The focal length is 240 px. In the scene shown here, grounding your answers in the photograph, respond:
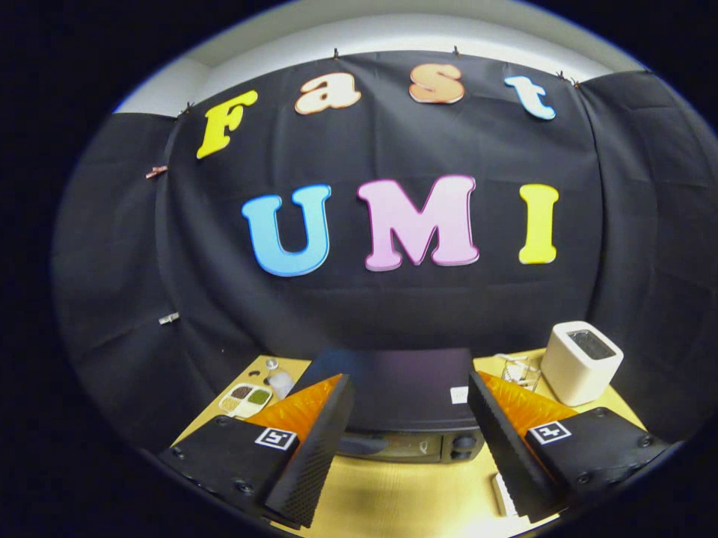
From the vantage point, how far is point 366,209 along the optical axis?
0.761m

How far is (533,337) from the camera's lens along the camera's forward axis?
738 millimetres

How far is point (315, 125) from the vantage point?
2.380 ft

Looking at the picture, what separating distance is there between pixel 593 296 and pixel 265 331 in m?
1.364

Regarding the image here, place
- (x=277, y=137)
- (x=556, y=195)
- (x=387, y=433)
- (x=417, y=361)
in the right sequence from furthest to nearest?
1. (x=277, y=137)
2. (x=556, y=195)
3. (x=417, y=361)
4. (x=387, y=433)

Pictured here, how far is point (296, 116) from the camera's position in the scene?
72.5 cm

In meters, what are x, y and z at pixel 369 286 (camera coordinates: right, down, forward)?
(0.035, 0.067, 0.811)

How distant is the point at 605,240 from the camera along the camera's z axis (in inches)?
23.22

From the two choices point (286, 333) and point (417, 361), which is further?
point (286, 333)

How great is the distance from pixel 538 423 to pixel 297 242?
835 millimetres

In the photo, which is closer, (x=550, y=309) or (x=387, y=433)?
(x=387, y=433)

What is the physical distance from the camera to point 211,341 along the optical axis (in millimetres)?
880

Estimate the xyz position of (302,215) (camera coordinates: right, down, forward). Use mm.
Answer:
(-196, -206, 800)

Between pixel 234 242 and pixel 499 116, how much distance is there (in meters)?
1.119

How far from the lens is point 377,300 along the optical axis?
2.666 feet

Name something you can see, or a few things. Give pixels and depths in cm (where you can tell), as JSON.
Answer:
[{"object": "white slot toaster", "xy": [581, 362], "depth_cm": 29.8}, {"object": "pale wooden table", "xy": [406, 496]}, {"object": "small wire rack", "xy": [521, 370]}, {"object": "white divided tray", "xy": [246, 398], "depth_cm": 53.4}, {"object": "small white label", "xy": [459, 394], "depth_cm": 28.9}, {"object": "toaster oven", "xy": [398, 396], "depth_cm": 31.4}]

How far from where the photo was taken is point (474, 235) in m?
0.715

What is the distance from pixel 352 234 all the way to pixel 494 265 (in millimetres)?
485
